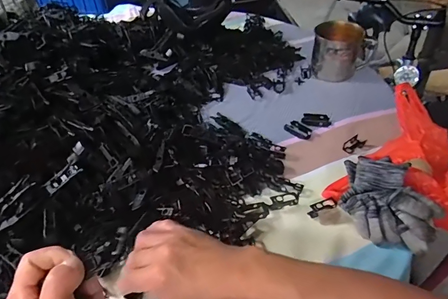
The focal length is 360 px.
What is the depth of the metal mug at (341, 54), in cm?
73.6
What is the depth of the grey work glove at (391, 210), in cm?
47.4
